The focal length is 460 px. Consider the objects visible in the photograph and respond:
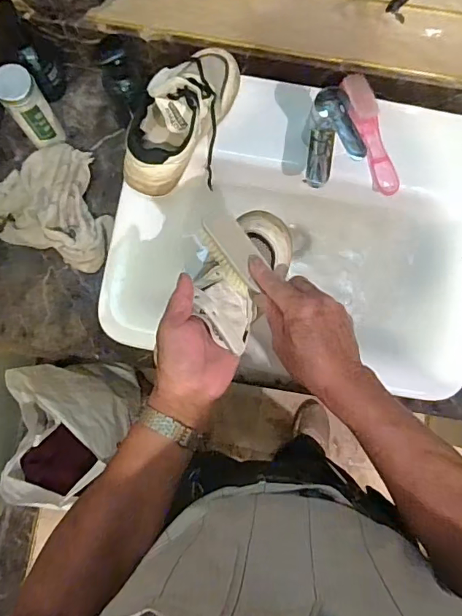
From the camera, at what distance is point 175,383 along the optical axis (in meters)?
0.447

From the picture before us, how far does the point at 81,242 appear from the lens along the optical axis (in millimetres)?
734

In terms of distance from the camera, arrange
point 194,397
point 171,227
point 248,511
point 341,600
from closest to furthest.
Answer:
point 341,600, point 248,511, point 194,397, point 171,227

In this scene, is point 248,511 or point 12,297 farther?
point 12,297

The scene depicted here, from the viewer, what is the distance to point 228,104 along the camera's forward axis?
27.62 inches

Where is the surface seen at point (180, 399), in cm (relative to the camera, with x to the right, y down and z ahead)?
(-4.9, 8.9, 44.9)

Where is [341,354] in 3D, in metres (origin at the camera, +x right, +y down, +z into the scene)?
(0.110, 0.047, 0.460)

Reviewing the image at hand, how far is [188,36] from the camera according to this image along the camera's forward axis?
76.0 cm

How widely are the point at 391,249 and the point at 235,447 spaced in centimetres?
88.4

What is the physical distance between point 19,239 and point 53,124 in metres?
0.199

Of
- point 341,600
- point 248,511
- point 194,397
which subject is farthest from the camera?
point 194,397

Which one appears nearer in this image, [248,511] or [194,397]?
[248,511]

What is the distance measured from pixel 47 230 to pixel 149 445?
42.4 cm

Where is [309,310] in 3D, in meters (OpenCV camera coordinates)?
(0.078, 0.003, 0.462)

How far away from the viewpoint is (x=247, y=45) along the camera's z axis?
0.756 meters

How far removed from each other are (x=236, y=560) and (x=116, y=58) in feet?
2.195

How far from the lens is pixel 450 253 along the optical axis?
0.696m

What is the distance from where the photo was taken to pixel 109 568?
396 millimetres

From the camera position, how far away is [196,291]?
504 millimetres

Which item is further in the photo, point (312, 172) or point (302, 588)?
point (312, 172)

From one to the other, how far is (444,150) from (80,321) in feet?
2.086

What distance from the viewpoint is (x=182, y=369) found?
1.480 feet

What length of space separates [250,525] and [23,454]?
104.0 centimetres
